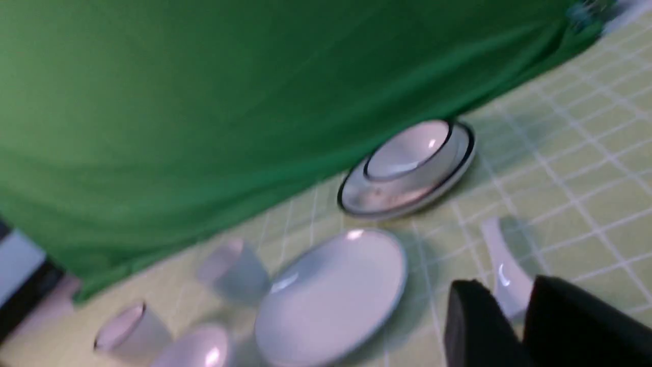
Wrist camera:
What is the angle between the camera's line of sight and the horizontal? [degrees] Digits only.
23

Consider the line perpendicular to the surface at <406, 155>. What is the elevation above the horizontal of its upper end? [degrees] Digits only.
53

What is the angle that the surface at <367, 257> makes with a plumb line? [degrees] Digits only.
74

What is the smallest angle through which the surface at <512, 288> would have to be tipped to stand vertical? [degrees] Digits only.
82

